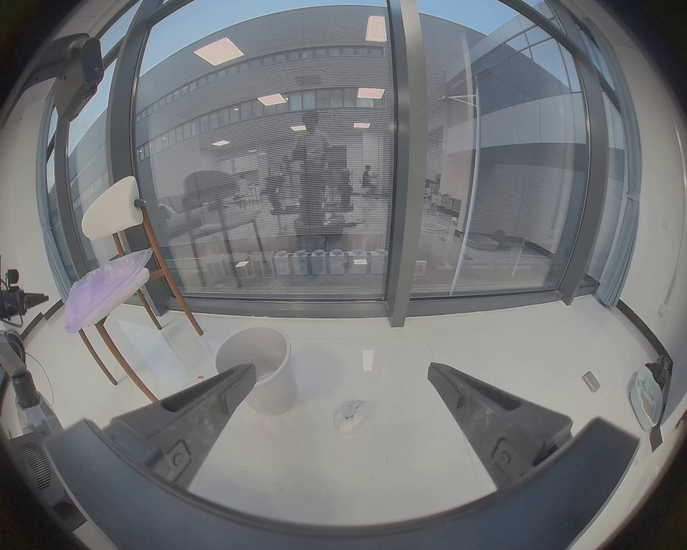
Q: So which is further, the surface at <360, 373> or the surface at <256, 428>?
A: The surface at <360, 373>
Q: Estimate depth: the surface at <344, 420>. Report lengths in millimeters.
A: 491 mm
Q: Now find how far the surface at <235, 158> is from the surface at <360, 373>. Report lengths in millimeters.
A: 1044 mm
Q: Estimate the camera's range to the surface at <235, 158>. Report lengths in millimeters.
A: 663 mm
Q: Need depth of the surface at <486, 173> from the camera. Report lengths in millimeters.
A: 686 mm
